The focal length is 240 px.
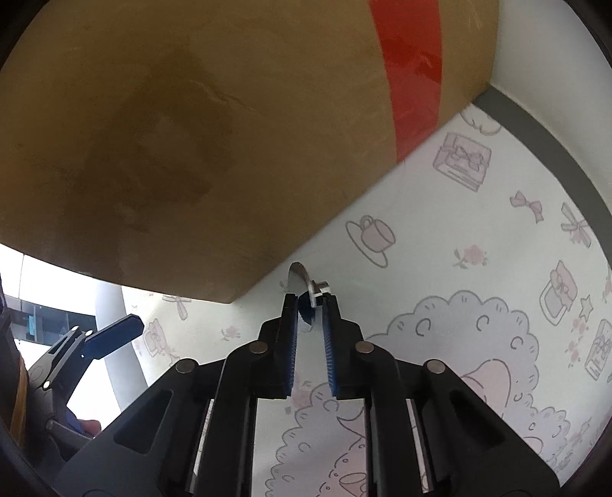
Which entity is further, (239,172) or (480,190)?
(480,190)

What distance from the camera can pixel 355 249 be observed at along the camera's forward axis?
0.12 meters

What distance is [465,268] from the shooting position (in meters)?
0.10

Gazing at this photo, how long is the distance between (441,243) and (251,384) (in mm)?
107

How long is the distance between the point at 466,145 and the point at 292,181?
113mm

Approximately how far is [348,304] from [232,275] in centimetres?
6.3

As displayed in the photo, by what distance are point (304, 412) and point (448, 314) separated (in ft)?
0.30

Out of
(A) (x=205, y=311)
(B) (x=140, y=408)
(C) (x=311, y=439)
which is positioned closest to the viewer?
(B) (x=140, y=408)

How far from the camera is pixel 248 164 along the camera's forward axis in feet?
0.25

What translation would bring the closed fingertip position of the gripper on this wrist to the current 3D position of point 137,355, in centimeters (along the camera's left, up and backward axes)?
(16.4, -6.5, -3.7)

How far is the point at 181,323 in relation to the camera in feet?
0.51

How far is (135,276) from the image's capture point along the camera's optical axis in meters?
0.08

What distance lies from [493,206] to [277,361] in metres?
0.13

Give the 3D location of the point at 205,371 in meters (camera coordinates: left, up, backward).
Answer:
(0.035, -0.041, -0.068)

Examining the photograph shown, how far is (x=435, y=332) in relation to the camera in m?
0.10

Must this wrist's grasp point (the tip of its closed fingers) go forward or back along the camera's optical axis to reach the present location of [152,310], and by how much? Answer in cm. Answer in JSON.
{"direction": "forward", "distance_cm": 4.2}

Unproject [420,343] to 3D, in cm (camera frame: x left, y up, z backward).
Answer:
(-5.5, -4.5, -9.9)

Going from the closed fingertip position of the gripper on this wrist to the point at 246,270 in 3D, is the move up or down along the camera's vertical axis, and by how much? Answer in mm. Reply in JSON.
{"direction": "up", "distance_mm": 25}

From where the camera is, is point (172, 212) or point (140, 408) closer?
point (140, 408)

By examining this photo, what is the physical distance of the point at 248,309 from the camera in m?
0.14

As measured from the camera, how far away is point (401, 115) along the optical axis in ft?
0.32

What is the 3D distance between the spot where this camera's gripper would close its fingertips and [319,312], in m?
0.01

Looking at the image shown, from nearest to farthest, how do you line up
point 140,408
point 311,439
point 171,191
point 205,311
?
1. point 140,408
2. point 171,191
3. point 311,439
4. point 205,311

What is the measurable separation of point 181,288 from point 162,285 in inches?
0.44

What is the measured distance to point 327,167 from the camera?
0.10 metres

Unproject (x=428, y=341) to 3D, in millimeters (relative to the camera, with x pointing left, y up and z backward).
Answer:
(-60, -44, -97)
